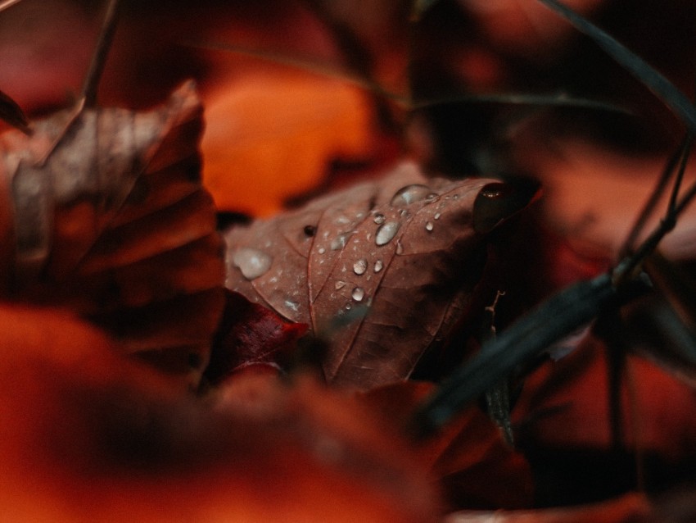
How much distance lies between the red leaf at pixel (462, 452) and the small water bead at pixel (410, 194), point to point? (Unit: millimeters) 53 millimeters.
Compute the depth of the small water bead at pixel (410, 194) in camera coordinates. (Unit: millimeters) 192 millimeters.
